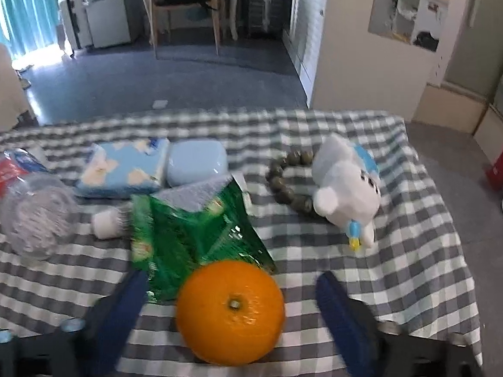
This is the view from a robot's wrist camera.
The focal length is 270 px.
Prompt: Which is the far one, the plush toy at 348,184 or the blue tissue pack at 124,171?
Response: the blue tissue pack

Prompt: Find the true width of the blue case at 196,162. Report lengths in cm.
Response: 4.8cm

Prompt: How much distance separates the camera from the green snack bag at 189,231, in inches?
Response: 6.1in

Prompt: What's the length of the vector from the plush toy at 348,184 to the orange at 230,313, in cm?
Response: 9.9cm

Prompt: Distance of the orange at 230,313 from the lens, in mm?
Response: 109mm

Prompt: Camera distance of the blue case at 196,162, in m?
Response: 0.204m

